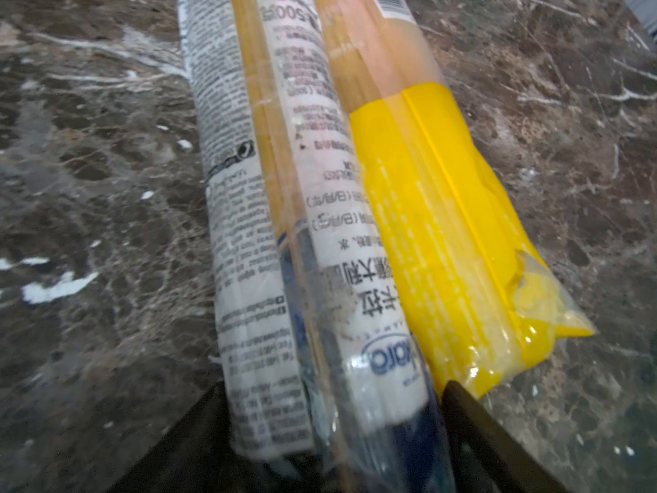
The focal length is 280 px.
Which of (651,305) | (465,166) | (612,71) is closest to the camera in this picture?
(465,166)

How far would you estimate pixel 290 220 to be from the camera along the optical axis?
8.7 cm

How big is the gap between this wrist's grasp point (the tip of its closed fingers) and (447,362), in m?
0.04

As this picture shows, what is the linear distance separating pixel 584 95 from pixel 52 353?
0.39m

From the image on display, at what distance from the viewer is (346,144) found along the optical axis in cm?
10.2

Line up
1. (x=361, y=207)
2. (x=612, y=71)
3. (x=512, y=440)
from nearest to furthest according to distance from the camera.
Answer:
(x=512, y=440) → (x=361, y=207) → (x=612, y=71)

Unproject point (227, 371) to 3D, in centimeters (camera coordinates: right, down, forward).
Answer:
(-3.0, 3.5, 8.5)

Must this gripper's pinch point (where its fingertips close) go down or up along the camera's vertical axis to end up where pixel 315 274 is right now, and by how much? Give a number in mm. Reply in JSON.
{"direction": "up", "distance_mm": 41}

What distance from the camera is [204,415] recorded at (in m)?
0.08

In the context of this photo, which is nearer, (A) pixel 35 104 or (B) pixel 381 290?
(B) pixel 381 290

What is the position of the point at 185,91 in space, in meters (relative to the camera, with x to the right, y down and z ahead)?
(-0.073, -0.074, 0.141)

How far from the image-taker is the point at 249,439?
0.08 metres

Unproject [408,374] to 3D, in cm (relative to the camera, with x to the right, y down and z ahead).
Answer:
(2.3, 3.4, 7.8)

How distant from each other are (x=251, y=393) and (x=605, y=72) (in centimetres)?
40.0

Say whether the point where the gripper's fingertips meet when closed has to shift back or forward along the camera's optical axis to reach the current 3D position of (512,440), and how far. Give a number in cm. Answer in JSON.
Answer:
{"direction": "back", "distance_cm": 2.8}

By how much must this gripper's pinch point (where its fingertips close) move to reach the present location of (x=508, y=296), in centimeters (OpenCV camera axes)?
(6.6, -3.1, 0.7)

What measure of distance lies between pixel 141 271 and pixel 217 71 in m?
0.08

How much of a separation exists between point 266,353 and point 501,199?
114 millimetres

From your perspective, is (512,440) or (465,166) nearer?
(512,440)

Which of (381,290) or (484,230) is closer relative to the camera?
(381,290)

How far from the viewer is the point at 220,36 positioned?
0.366ft

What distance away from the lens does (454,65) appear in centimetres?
20.6

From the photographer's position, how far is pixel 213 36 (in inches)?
4.46

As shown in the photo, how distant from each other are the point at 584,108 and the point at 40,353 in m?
0.37

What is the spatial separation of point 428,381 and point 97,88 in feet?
0.60

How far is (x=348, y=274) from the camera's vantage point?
8.2 centimetres

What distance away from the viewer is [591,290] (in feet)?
0.53
